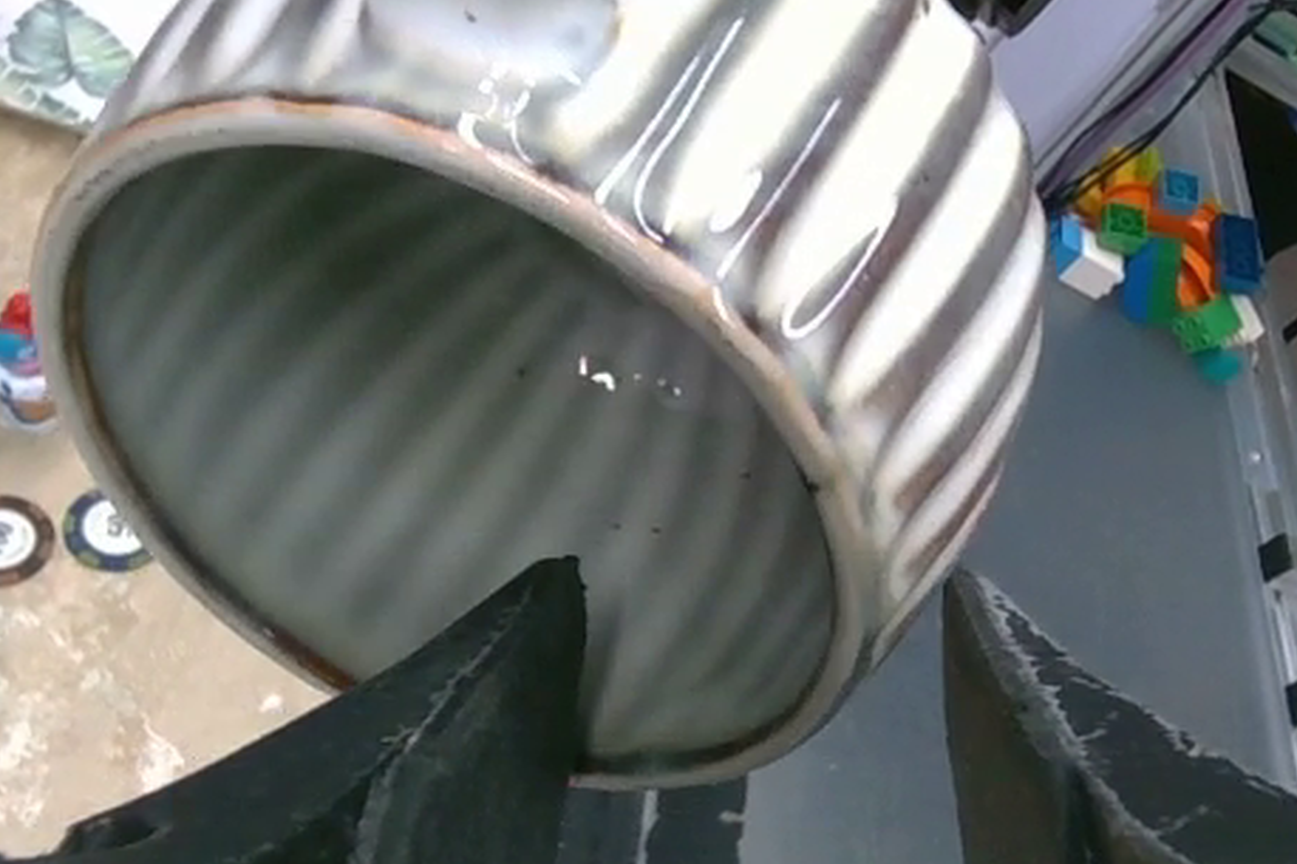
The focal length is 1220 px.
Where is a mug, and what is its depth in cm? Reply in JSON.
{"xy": [669, 55], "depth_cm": 9.9}
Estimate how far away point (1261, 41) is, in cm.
135.4
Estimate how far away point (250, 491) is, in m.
0.15
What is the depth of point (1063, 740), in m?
0.09
